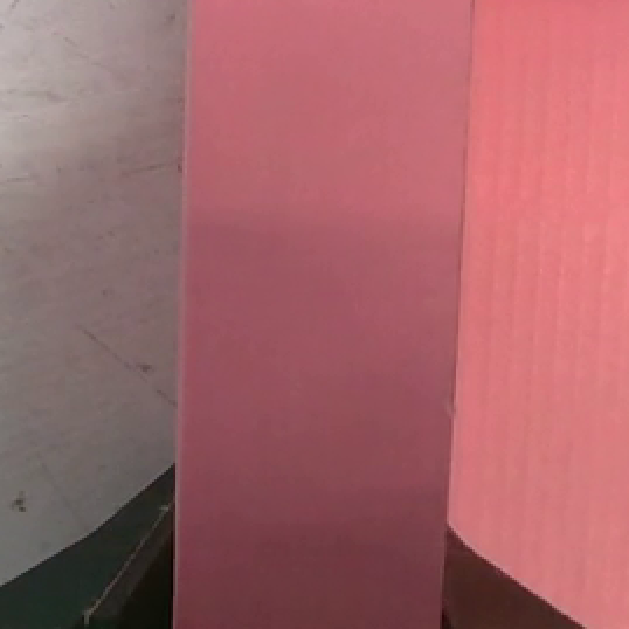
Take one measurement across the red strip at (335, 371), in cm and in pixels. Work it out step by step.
Actual span ≈ 2.1 cm
Edges: (184, 366), (453, 376)
Span in pixels = √((453 - 184)² + (376 - 366)²) = 269 px
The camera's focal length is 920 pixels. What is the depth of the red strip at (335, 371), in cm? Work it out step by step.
Distance = focal length × actual span / span in pixels = 920 × 2.1 / 269 = 7.2 cm
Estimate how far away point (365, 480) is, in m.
0.074
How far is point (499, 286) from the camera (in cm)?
15.9
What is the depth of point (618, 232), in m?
0.158
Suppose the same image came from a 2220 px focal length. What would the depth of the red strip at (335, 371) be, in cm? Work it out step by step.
Distance = focal length × actual span / span in pixels = 2220 × 2.1 / 269 = 17.3 cm
